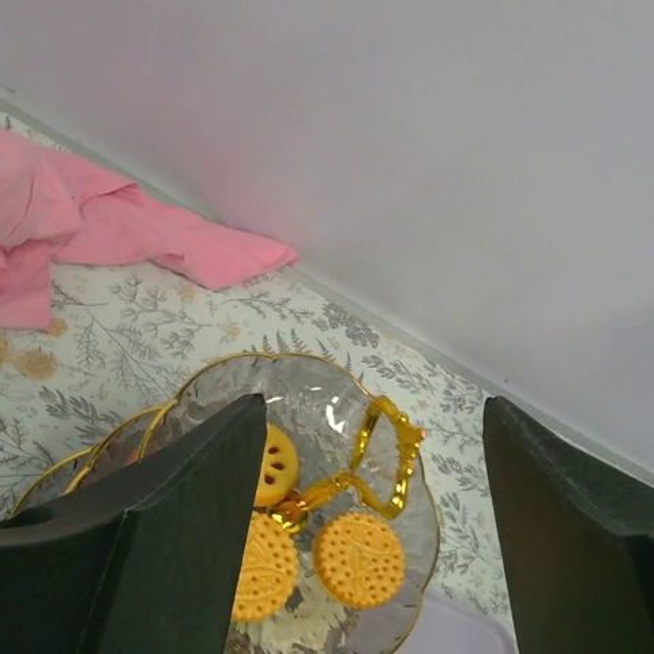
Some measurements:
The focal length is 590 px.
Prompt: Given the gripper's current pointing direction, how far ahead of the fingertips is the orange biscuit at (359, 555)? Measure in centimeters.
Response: 2.2

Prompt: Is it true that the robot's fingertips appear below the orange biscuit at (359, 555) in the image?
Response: no

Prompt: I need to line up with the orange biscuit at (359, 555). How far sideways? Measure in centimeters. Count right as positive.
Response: -1.1

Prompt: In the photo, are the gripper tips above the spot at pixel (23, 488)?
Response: yes

